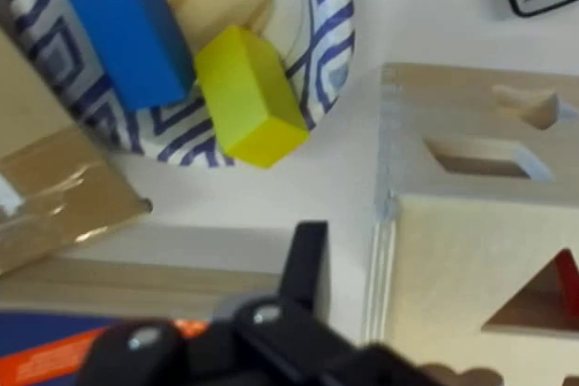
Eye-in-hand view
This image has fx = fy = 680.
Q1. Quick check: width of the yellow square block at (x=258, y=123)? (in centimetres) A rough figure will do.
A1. The yellow square block at (x=258, y=123): about 4 cm.

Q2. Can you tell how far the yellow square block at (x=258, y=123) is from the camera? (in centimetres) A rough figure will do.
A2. Close to 28 cm.

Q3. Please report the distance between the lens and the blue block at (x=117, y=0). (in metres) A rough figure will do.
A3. It's about 0.28 m away.

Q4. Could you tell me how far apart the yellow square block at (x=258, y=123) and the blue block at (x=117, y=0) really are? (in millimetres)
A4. The distance is about 78 mm.

